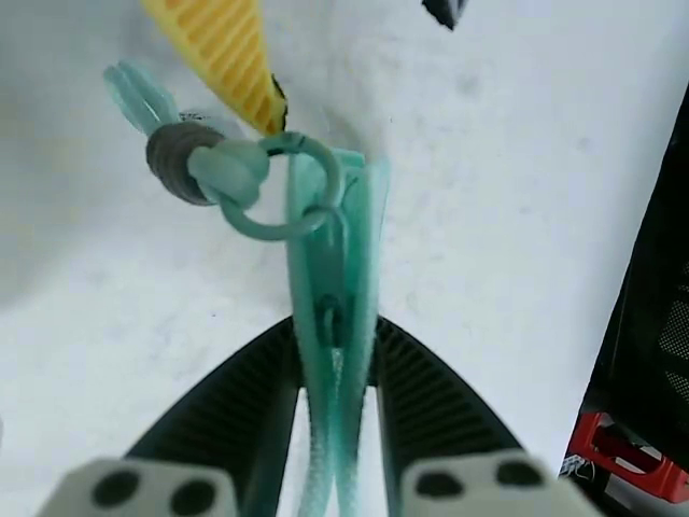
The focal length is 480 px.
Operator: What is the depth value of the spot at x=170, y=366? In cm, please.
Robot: Roughly 22.7 cm from the viewpoint.
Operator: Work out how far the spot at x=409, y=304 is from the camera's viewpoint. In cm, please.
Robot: The depth is 30.8 cm.
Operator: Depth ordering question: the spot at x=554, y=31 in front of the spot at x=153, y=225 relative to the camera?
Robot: No
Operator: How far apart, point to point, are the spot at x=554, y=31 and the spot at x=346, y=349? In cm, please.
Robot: Estimated: 28.8 cm.
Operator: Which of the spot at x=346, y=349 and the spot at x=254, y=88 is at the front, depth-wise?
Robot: The spot at x=254, y=88 is nearer the lens.
